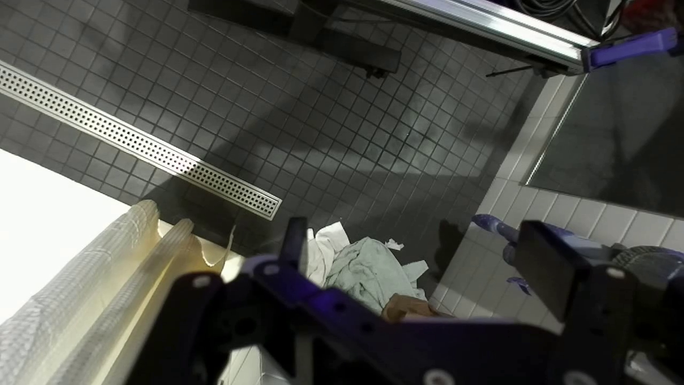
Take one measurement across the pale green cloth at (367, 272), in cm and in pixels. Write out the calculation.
Real span: about 34.5 cm
Edge pixels: (334, 258), (424, 297)
Apparent span = sqrt((424 - 334)^2 + (297 - 258)^2) = 98 px
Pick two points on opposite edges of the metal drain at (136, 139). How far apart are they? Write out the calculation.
Real span: about 7.7 cm
Edge pixels: (129, 153), (141, 130)
Apparent span = sqrt((141 - 129)^2 + (153 - 130)^2) = 26 px
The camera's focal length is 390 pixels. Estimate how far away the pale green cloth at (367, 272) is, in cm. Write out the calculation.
Distance from the camera = focal length * real span / apparent span = 390 * 34.5 / 98 = 137.3 cm
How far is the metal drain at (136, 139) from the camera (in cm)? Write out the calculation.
Distance from the camera = focal length * real span / apparent span = 390 * 7.7 / 26 = 115.5 cm
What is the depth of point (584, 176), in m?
1.045
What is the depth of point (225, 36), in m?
1.170
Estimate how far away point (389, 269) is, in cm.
131.5
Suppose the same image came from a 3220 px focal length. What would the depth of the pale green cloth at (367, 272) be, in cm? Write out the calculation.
Distance from the camera = focal length * real span / apparent span = 3220 * 34.5 / 98 = 1133.6 cm
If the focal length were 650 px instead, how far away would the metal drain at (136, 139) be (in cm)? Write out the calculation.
Distance from the camera = focal length * real span / apparent span = 650 * 7.7 / 26 = 192.5 cm
